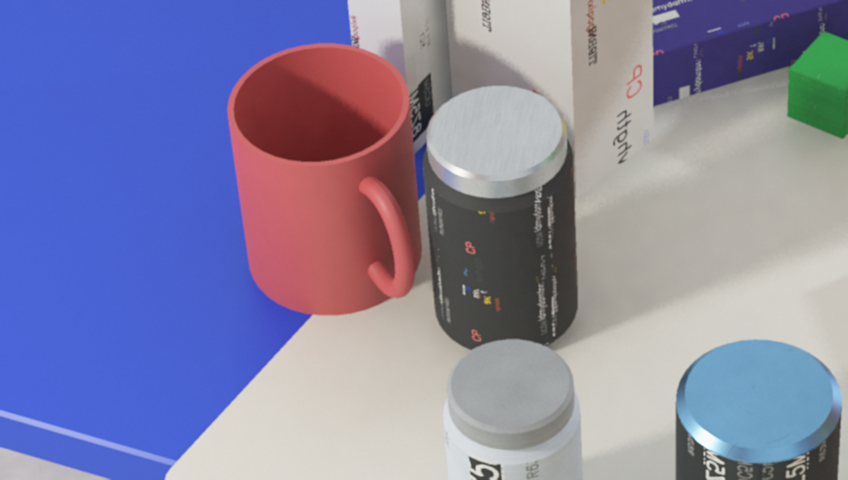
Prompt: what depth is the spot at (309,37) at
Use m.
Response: Approx. 1.71 m

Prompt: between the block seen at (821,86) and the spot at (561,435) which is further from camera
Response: The block seen at (821,86)

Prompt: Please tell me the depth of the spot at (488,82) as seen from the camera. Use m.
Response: Approx. 1.60 m

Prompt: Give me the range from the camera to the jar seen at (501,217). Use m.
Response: Approx. 1.45 m

